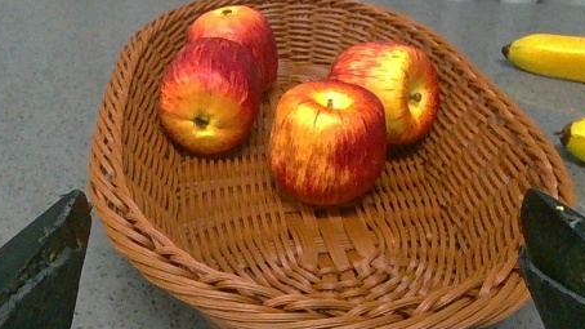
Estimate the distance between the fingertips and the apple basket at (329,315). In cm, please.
9 cm
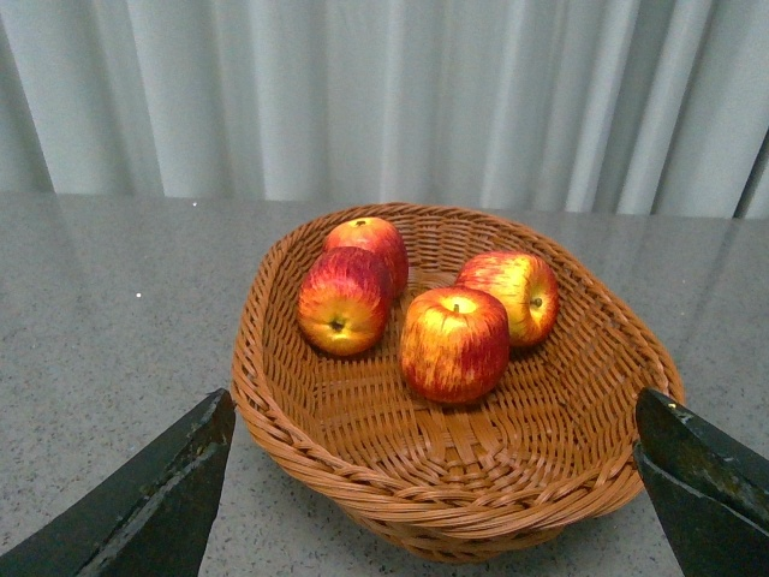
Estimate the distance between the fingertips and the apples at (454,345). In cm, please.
17 cm
